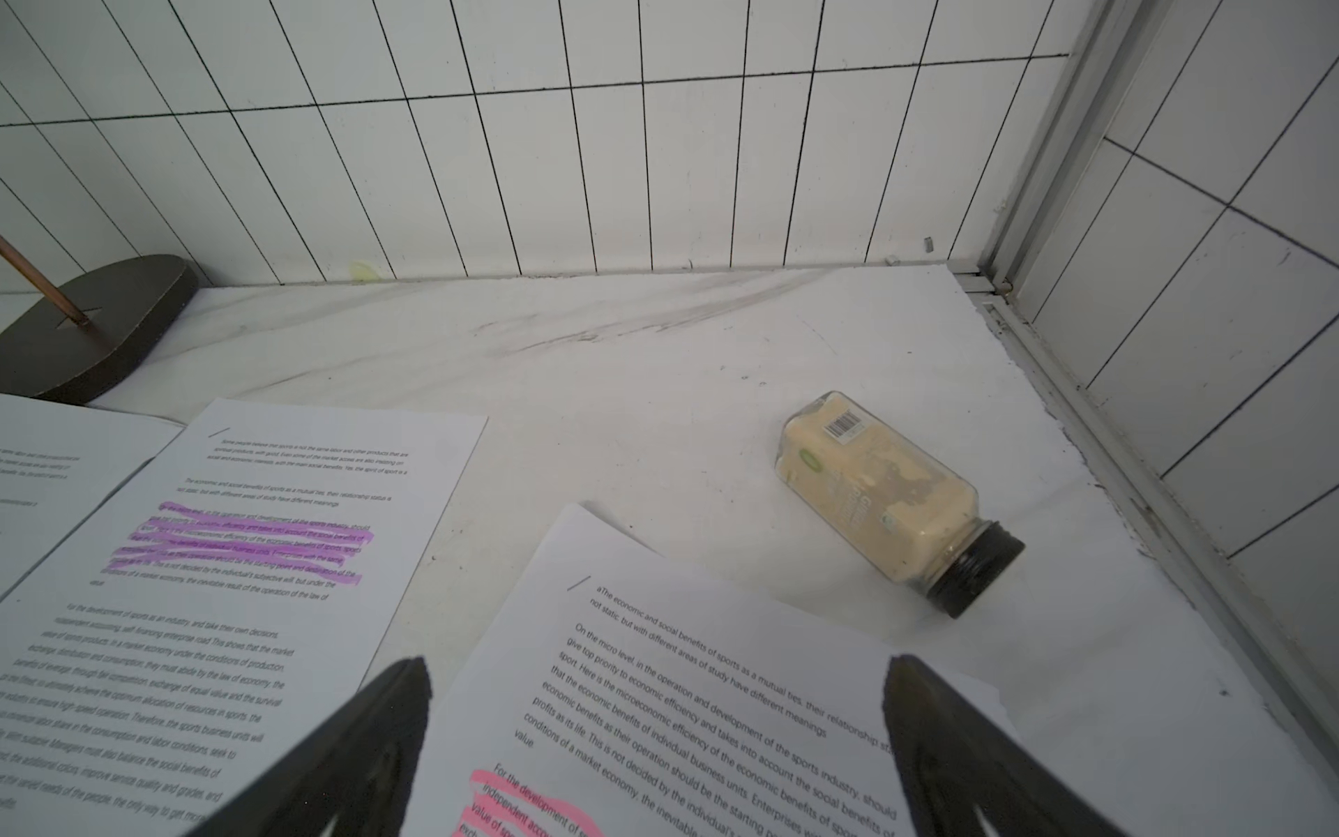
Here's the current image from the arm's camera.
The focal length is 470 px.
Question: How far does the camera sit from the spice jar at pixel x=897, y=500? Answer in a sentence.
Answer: The depth of the spice jar at pixel x=897, y=500 is 8.1 inches.

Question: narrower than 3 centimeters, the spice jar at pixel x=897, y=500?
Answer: no

